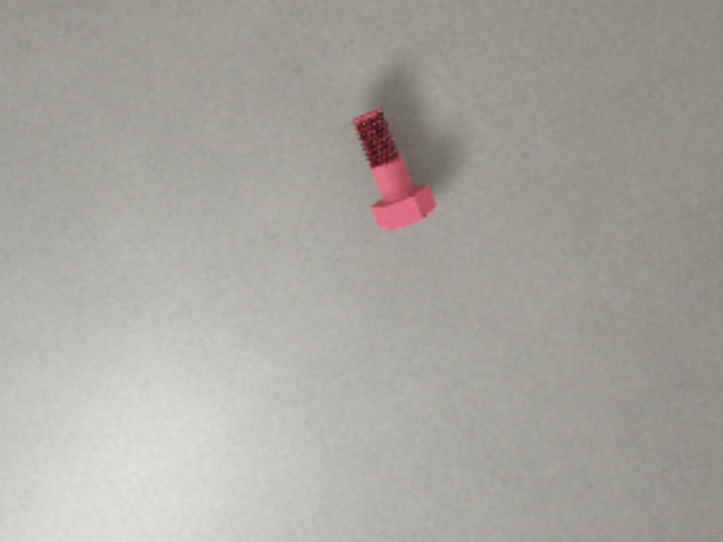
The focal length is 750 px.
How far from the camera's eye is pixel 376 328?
0.38 m

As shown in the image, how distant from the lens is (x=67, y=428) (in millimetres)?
406

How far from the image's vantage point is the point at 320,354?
384mm

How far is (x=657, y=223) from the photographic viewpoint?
13.88 inches

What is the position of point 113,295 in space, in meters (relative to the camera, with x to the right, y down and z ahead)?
(-0.122, 0.011, 0.382)

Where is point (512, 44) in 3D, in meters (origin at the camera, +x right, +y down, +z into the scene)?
(0.069, -0.104, 0.332)

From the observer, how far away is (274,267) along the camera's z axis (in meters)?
0.37

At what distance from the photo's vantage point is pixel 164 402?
39.8 cm

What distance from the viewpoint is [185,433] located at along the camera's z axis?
0.40 metres

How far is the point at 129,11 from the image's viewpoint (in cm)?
33.9

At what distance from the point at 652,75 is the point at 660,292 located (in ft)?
0.34
